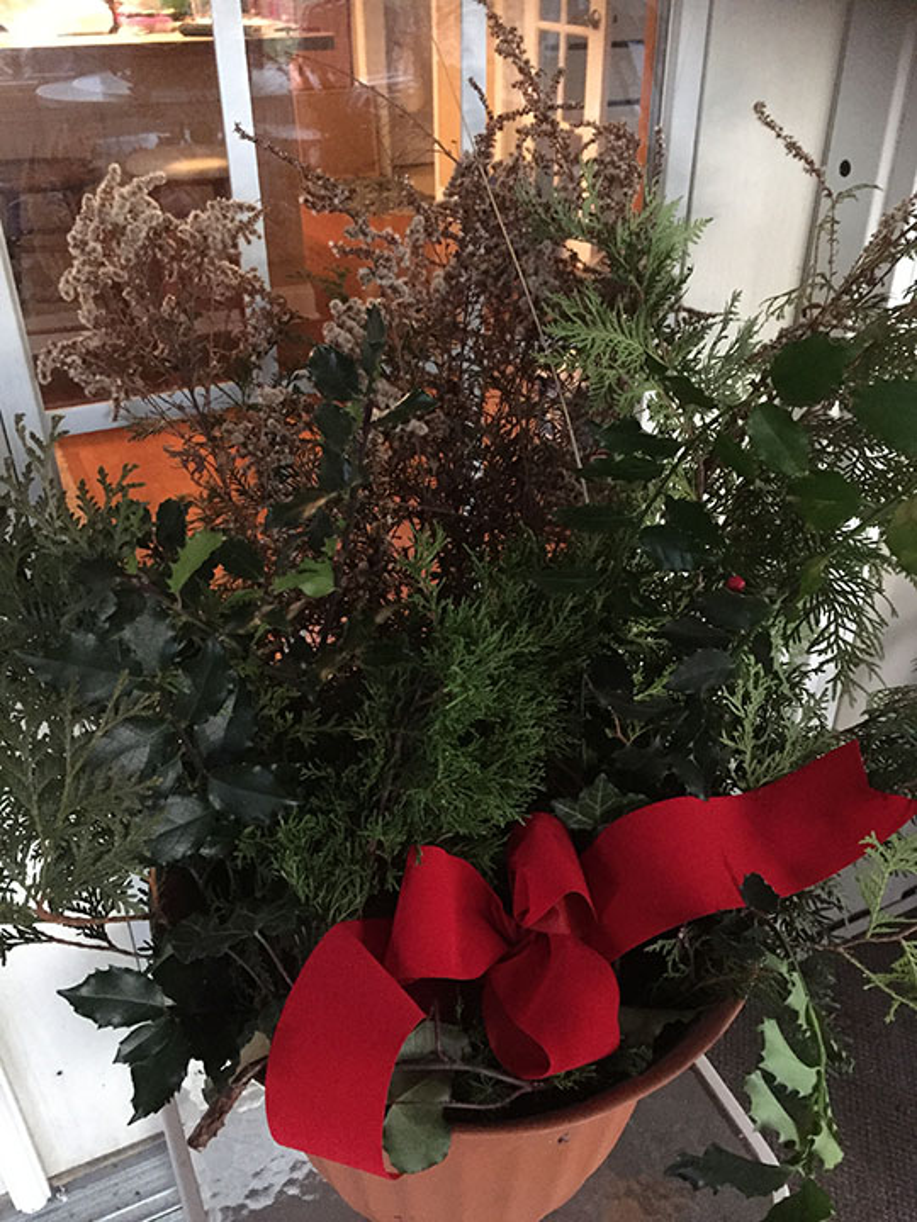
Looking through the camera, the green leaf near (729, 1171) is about 29 inches away.
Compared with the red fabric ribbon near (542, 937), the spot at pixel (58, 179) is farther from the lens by 14 inches.
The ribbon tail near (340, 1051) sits 30 inches from the camera.
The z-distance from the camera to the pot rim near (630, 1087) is 33 inches.
